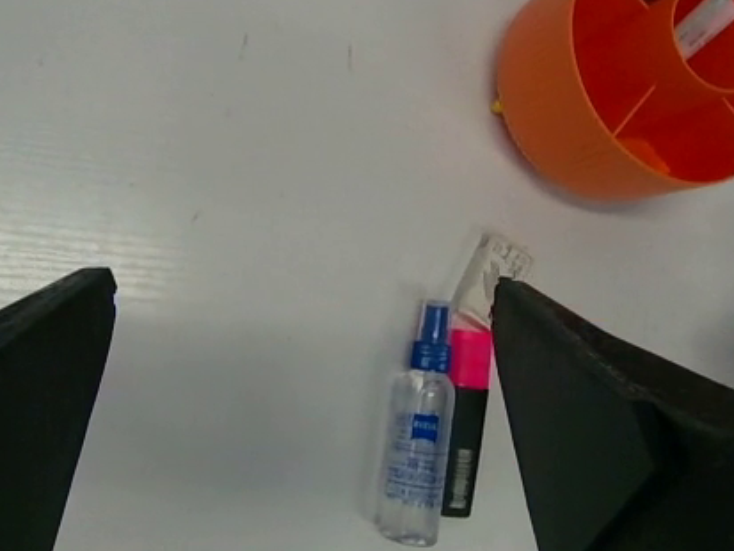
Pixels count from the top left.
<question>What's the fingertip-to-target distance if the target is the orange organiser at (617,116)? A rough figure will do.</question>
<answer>The orange organiser at (617,116) lies roughly 29 centimetres from the fingertips.</answer>
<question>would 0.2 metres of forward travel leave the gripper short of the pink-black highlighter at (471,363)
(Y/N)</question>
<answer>N</answer>
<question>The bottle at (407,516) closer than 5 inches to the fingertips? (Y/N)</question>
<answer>N</answer>
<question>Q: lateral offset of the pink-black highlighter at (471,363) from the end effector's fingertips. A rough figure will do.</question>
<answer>The sideways correction needed to align the end effector with the pink-black highlighter at (471,363) is 9 centimetres right.</answer>
